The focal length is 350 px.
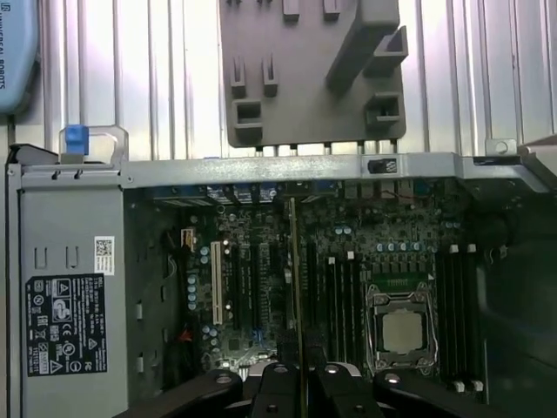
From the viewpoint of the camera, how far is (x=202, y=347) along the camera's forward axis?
0.36m

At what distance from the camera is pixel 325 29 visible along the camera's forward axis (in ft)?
1.30

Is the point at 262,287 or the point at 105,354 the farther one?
the point at 262,287

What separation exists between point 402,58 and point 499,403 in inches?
14.99

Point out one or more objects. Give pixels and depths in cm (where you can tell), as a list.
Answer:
- CPU socket (402, 331): 37.2 cm
- ram (295, 279)

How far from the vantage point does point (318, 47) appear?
396 mm

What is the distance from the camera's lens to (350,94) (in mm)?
397

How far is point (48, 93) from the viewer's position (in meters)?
0.39

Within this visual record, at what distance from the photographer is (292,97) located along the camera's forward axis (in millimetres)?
394

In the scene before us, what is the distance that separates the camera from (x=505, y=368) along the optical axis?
1.137 ft

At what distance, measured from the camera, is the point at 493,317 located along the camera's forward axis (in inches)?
14.26

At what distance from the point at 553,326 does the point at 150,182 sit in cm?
33.9

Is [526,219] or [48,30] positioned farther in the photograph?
[48,30]

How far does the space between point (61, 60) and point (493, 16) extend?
516 mm

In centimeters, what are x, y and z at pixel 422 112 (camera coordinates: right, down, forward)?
(17.3, -12.0, 40.8)

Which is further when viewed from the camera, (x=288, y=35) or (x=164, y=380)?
(x=288, y=35)

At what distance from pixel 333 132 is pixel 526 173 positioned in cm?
19.7

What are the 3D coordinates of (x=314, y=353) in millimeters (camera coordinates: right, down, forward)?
(15, 55, 136)
